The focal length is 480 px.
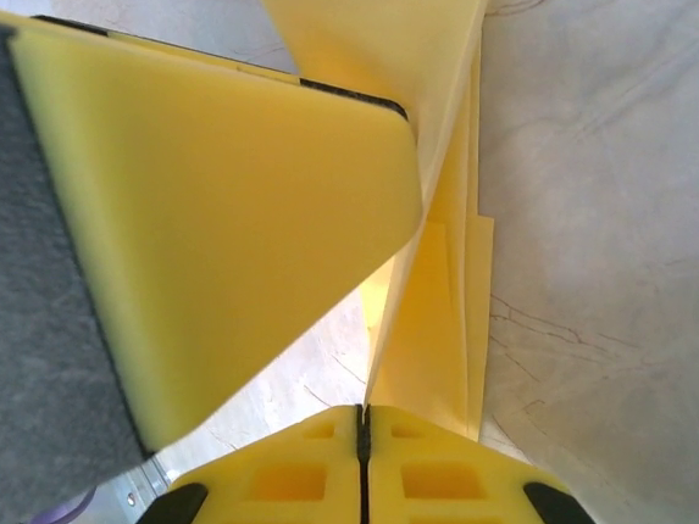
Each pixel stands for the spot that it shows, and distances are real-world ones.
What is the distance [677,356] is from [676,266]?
0.044 ft

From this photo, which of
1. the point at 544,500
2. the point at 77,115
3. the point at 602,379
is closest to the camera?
the point at 77,115

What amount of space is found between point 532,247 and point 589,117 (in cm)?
2.3

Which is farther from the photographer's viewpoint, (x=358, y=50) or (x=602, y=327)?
(x=358, y=50)

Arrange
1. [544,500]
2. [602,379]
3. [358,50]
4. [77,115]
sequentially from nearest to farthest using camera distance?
[77,115], [544,500], [602,379], [358,50]

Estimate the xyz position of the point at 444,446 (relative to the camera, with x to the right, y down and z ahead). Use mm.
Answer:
(14, 28, 73)

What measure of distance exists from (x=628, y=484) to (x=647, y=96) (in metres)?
0.062

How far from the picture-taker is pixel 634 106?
0.067m

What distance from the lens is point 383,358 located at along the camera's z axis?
109 mm

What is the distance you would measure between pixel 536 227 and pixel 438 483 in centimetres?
4.4

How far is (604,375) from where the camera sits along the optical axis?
7.8 centimetres

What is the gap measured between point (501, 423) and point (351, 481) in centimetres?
4.4

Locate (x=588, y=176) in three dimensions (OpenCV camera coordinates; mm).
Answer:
(37, -13, 73)

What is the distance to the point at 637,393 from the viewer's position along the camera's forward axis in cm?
7.5

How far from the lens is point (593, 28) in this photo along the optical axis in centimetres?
6.8

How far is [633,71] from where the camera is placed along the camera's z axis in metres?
0.066

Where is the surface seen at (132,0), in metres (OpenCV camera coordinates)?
(-0.089, -0.107, 0.193)

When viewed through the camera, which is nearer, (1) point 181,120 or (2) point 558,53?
(1) point 181,120

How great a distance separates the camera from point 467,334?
94mm

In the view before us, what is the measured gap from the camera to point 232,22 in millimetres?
140

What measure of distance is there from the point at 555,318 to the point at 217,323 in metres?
0.062

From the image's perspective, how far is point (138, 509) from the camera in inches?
14.20

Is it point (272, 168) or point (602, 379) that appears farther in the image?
point (602, 379)
